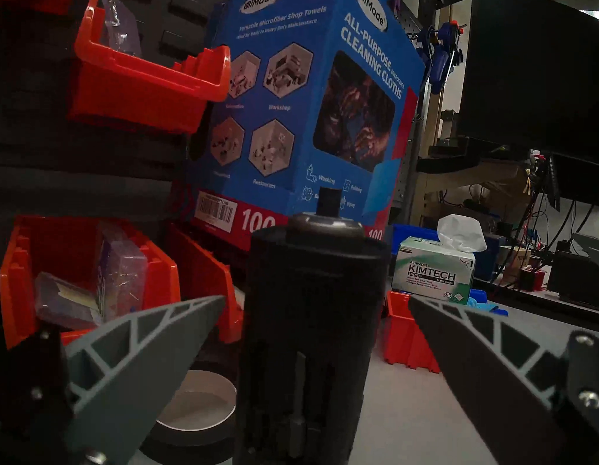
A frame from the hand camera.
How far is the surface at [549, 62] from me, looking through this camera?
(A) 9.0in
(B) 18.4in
(B) 18.4in
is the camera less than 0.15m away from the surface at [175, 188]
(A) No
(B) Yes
(A) No
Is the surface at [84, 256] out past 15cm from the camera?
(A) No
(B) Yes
(B) Yes
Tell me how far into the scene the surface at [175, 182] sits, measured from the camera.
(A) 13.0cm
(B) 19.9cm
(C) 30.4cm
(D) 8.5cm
(C) 30.4cm
